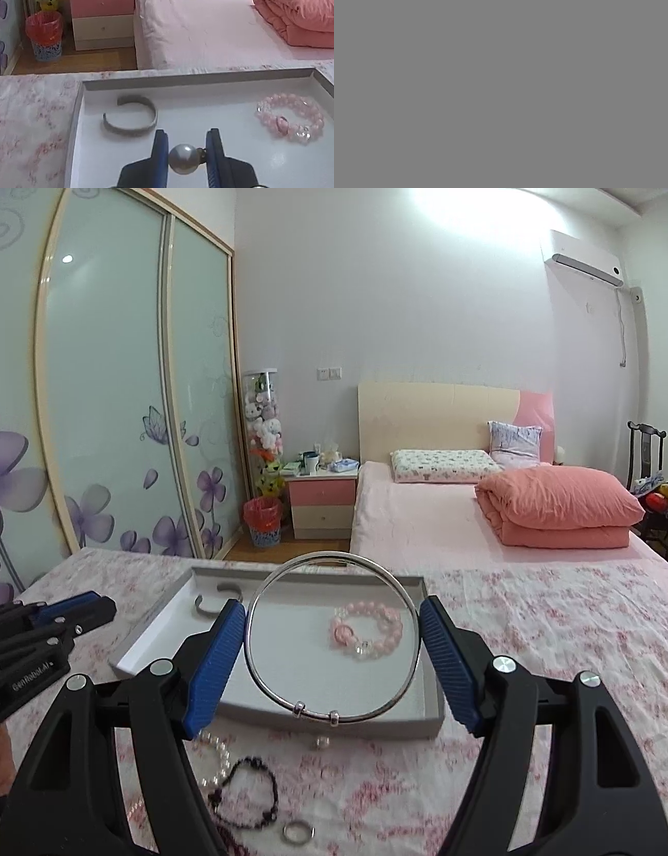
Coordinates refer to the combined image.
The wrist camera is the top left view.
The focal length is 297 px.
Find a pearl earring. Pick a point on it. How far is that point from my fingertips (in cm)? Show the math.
Where the fingertips would meet: at (186, 143), depth ~ 13.1 cm
Pearl earring: at (182, 158), depth ~ 11.8 cm
Forward = object depth - fingertip depth = 11.8 - 13.1 = -1.3 cm
Right of the fingertips ~ -0.2 cm
Down from the fingertips ~ 0.3 cm
Distance = sqrt(forward**2 + right**2 + down**2) = sqrt((-1.3)**2 + (-0.2)**2 + 0.3**2) = 1.3 cm
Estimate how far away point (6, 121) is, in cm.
31.8
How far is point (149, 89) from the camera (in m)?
0.369
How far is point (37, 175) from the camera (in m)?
0.257
